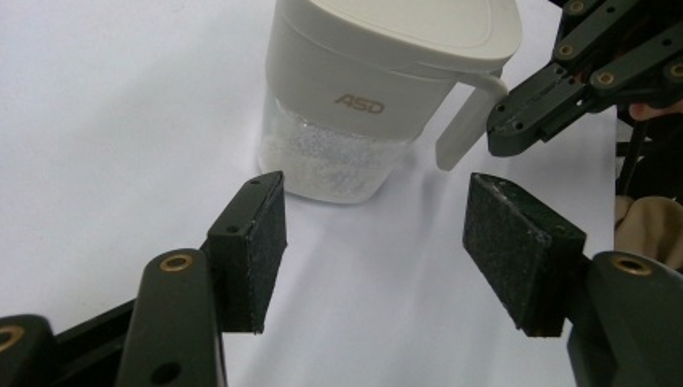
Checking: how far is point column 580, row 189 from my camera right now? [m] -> Point column 580, row 189 sits about 0.266 metres away.
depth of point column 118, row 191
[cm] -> That's 17.2 centimetres.
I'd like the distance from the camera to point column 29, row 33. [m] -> I'd say 0.198 metres.
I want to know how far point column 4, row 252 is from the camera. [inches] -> That's 5.8 inches.
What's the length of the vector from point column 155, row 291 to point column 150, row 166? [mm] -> Somewhere around 141 millimetres.
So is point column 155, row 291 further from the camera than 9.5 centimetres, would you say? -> no
